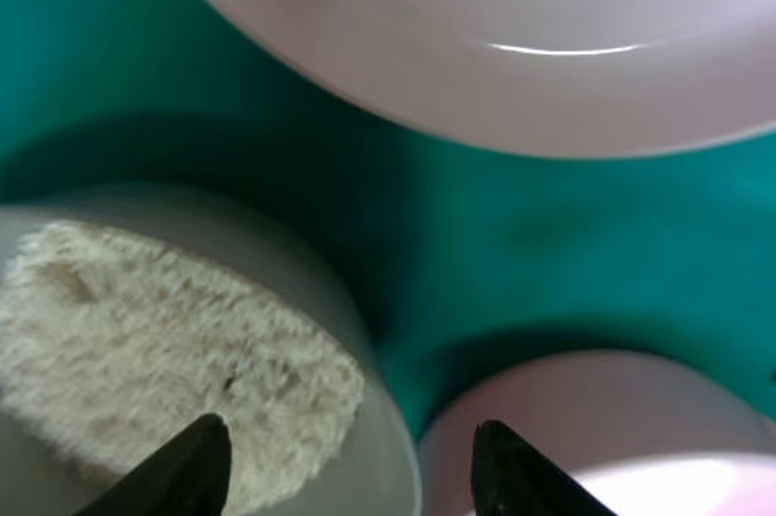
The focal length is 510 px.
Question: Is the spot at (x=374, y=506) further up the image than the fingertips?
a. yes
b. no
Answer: b

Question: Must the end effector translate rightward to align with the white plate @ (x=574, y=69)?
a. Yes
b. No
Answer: a

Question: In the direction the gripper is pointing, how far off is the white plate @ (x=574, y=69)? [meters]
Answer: 0.030 m

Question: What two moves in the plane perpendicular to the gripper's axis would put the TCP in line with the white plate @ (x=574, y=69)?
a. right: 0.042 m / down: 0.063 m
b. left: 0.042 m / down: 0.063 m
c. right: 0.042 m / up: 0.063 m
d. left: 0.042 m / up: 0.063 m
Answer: c

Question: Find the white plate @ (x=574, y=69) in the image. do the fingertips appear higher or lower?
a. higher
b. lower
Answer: b

